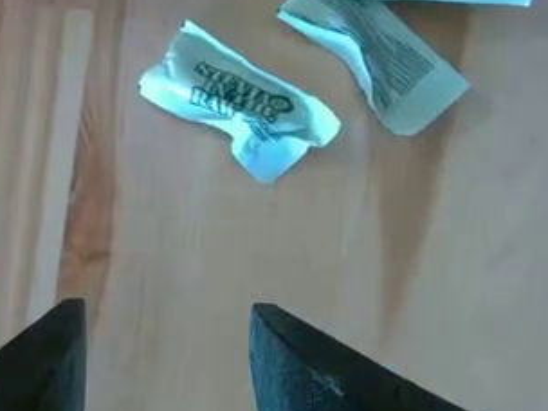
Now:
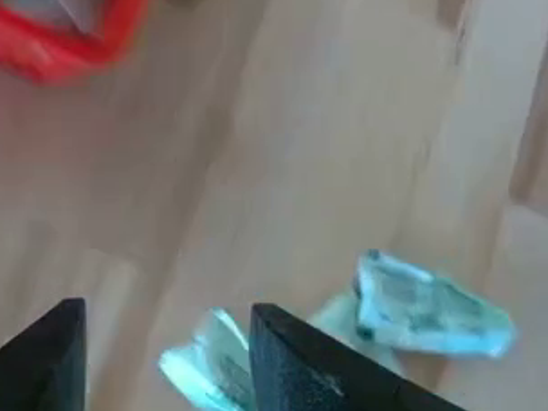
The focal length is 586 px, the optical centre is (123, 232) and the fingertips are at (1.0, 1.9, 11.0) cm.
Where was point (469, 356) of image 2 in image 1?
[490, 5]
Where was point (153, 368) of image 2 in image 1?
[132, 97]
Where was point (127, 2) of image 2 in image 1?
out of view
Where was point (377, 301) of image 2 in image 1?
out of view
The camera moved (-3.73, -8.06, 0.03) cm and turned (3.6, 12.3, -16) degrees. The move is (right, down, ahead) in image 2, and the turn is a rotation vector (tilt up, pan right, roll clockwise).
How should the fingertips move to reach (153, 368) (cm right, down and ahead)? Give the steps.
Match in image 1: (132, 97)
Lens distortion: small
With the camera's turn undone = (132, 97) rotated by (-3.6, -12.3, 16) degrees = (39, 124)
Parallax in y = 124 - 368 = -244 px
Pixels from centre = 124 - 232 = -108 px
Depth = (focal length · move down - pixels from centre · move ahead) / parallax = (586 · (-8.06) - (-108) · 0.03) / (-244) = (-4723.16 - (-3.24)) / (-244) = -4719.92 / (-244) = 19.3 cm
Right of the camera = (x - centre x) · depth / focal length = (153 - 123) · 19.3 / 586 = 1.0 cm
Down from the camera = (y - centre y) · depth / focal length = (368 - 232) · 19.3 / 586 = 4.5 cm
Offset = (right, down, depth) - fingertips = (1.0, 4.5, 19.3) - (1.0, 1.9, 11.0) = (0.0, 2.6, 8.3) cm
Between the fingers? no
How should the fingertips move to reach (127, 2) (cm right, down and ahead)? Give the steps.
Match in image 1: out of view, so can't triangulate
Depth by eye ≈ 14.7 cm
Right of the camera = (x - centre x) · depth / focal length = (127 - 123) · 14.7 / 586 = 0.1 cm
Down from the camera = (y - centre y) · depth / focal length = (2 - 232) · 14.7 / 586 = -5.8 cm
Offset = (right, down, depth) - fingertips = (0.1, -5.8, 14.7) - (1.0, 1.9, 11.0) = (-0.9, -7.7, 3.7) cm
Between the fingers? no
